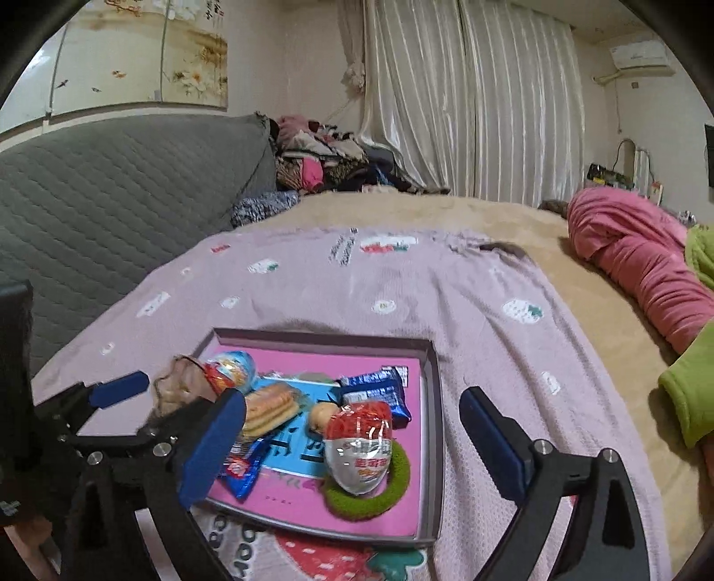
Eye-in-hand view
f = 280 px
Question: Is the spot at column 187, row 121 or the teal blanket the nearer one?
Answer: not in this picture

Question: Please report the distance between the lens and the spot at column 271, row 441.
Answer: 241 mm

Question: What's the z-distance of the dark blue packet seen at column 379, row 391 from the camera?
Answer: 265 mm

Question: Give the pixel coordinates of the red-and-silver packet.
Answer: column 359, row 443

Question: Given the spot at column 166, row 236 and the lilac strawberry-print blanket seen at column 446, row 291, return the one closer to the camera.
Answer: the lilac strawberry-print blanket seen at column 446, row 291

